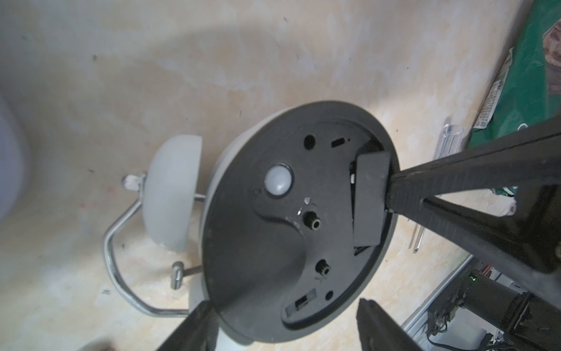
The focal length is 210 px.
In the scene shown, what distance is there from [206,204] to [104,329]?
0.11m

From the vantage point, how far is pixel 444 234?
0.09m

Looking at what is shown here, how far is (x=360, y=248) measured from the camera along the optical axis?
11.4 cm

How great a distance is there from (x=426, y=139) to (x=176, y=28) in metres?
0.23

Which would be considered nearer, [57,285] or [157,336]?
[57,285]

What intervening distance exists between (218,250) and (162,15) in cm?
9.8

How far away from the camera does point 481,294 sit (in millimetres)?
317

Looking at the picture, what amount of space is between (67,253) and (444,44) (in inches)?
11.93

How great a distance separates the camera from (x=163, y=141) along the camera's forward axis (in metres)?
0.10

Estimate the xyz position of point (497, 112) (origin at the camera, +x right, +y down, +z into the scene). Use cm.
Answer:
(24.9, -6.7, 24.1)

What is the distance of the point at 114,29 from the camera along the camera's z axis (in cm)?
8.8

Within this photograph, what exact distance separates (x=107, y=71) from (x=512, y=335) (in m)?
0.52

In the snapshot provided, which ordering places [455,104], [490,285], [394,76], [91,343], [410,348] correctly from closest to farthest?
[410,348] < [91,343] < [394,76] < [455,104] < [490,285]

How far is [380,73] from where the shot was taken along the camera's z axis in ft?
0.54

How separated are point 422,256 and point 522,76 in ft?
0.73

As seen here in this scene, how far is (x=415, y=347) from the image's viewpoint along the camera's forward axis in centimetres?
6.3

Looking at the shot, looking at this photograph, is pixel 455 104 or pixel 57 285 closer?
pixel 57 285

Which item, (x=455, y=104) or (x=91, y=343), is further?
(x=455, y=104)

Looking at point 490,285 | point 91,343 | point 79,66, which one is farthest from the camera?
point 490,285

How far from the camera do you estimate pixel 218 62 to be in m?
0.11

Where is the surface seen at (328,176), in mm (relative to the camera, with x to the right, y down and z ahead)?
(21, 1, 90)

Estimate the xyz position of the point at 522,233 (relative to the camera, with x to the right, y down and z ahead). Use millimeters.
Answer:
(109, 24, 91)

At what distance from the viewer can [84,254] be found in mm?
99
